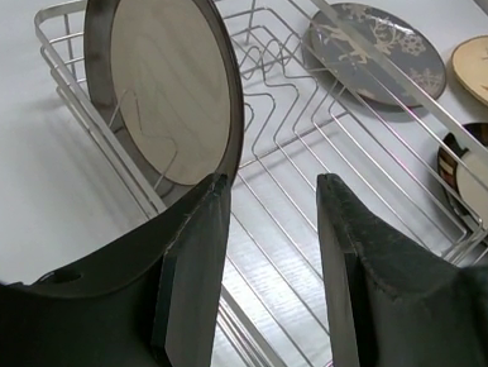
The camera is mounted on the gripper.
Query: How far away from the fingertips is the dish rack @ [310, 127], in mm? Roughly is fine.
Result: about 446 mm
